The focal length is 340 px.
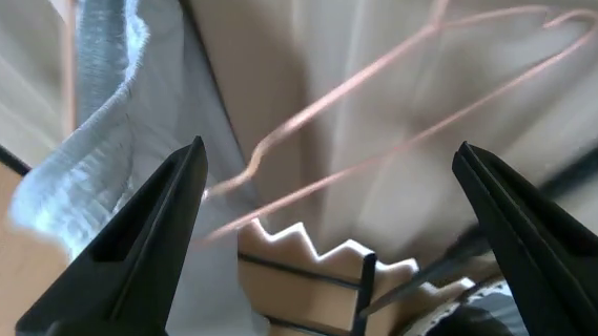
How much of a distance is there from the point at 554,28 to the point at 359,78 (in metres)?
0.229

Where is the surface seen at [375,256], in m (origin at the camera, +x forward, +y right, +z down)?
(1.081, 0.245, 0.284)

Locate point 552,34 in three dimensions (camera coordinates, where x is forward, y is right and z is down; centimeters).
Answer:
(35.5, 27.1, -14.3)

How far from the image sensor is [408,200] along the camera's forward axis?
0.748 m

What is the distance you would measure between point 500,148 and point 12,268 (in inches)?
51.99

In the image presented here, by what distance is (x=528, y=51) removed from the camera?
378 mm

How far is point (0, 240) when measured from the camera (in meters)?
1.067

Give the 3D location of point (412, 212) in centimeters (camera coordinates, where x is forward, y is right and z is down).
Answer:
(79.0, 26.5, 10.5)

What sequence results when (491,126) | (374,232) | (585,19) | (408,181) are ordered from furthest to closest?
(374,232), (408,181), (491,126), (585,19)

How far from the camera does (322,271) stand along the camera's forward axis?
1051 millimetres

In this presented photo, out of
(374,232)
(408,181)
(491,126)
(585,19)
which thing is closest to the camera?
(585,19)

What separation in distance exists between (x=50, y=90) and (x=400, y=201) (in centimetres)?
75.8

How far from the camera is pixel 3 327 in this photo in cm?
96.5

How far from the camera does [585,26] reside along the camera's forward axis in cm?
34.5

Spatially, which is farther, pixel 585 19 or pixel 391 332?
pixel 391 332

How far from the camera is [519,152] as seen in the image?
52.8 centimetres

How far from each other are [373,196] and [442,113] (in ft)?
1.050

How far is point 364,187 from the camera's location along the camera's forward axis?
29.79 inches

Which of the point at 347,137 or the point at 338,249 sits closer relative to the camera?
the point at 347,137

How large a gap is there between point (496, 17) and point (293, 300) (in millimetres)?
891

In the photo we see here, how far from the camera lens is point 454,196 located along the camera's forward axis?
68.6 cm

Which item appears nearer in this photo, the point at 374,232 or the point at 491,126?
the point at 491,126

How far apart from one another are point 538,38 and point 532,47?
0.042 feet
